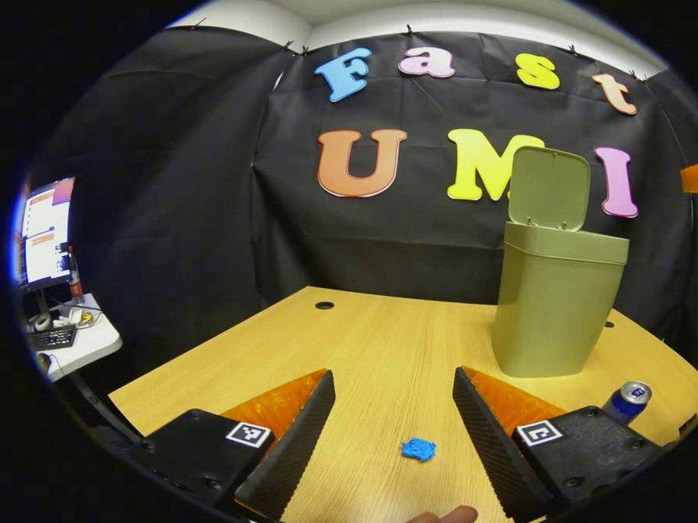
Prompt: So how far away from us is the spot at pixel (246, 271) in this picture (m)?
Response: 0.860

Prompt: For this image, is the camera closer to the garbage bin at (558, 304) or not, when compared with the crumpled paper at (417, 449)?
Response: nope

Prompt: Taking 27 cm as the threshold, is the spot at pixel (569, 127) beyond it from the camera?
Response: yep

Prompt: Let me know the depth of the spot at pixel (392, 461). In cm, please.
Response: 18.6

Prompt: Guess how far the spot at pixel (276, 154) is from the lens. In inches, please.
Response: 32.1

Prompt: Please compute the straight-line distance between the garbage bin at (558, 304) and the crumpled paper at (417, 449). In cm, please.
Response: 28.3

